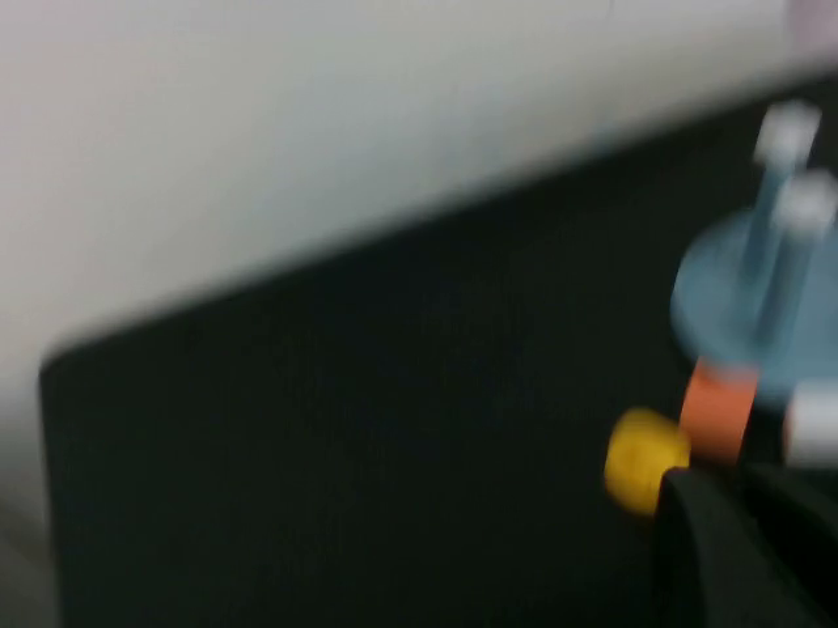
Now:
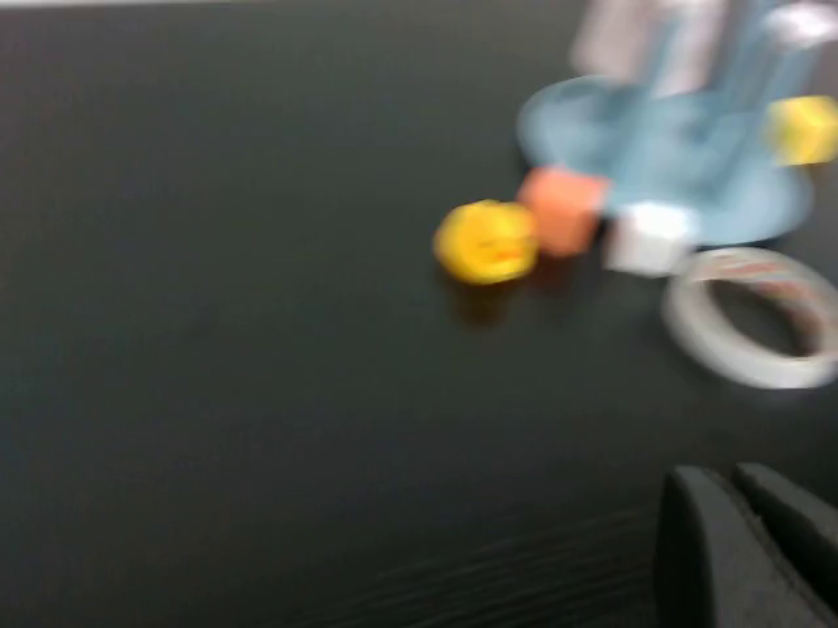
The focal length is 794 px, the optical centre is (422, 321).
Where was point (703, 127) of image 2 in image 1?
out of view
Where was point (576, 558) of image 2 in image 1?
out of view
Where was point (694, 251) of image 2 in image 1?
out of view
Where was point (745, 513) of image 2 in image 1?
on the gripper
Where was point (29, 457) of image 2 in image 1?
out of view
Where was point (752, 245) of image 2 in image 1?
out of view
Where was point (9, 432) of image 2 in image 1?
out of view
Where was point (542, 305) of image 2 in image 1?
hidden
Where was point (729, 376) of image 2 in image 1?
out of view
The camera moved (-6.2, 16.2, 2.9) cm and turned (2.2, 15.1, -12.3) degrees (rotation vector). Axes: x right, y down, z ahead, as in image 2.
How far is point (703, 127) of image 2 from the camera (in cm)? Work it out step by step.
Same point in image 1: out of view, so can't triangulate
Depth by eye ≈ 58.4 cm
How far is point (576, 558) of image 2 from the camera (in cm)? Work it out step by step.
Same point in image 1: out of view, so can't triangulate
Depth by eye ≈ 34.2 cm
